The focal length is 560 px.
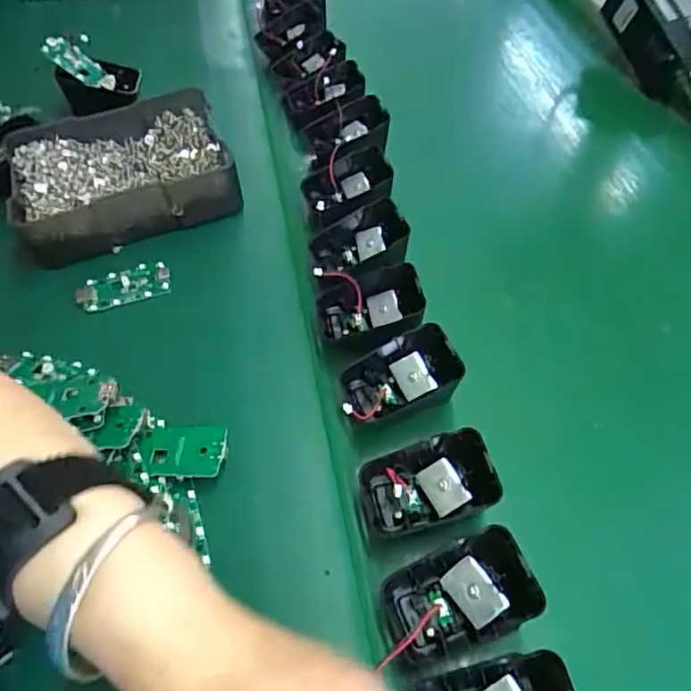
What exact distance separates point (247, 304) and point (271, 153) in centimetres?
14.4

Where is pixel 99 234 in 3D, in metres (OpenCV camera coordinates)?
(-0.181, -0.082, 0.414)

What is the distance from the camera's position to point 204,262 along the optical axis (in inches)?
18.30

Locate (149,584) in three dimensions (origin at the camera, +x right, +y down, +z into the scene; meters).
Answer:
(-0.065, 0.080, 0.188)

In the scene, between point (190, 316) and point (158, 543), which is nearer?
point (158, 543)

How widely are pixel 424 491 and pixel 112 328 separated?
31.8 cm

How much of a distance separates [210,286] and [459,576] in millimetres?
306

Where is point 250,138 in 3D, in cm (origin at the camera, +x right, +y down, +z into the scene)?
(-8.8, -19.1, 52.0)

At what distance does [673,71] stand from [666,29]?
0.123 ft

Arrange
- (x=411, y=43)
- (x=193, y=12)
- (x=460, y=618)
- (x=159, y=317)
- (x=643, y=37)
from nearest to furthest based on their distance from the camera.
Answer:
1. (x=460, y=618)
2. (x=159, y=317)
3. (x=643, y=37)
4. (x=193, y=12)
5. (x=411, y=43)

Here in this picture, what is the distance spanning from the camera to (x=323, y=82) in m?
0.49

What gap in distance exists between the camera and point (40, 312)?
46.7 centimetres

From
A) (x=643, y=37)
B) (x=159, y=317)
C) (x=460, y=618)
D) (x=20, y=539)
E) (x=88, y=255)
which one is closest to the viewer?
(x=20, y=539)

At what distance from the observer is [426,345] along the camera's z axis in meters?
0.35

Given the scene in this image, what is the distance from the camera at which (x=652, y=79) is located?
0.56 metres

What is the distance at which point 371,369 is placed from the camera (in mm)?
358

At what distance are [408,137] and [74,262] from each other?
5.743 ft

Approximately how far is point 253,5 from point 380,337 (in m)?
0.46

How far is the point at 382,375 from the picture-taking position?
36.0 cm

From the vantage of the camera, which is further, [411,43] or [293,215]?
[411,43]

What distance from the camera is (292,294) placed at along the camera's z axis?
48.1 centimetres

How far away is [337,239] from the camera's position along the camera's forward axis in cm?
42.4

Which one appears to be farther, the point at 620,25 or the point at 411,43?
the point at 411,43
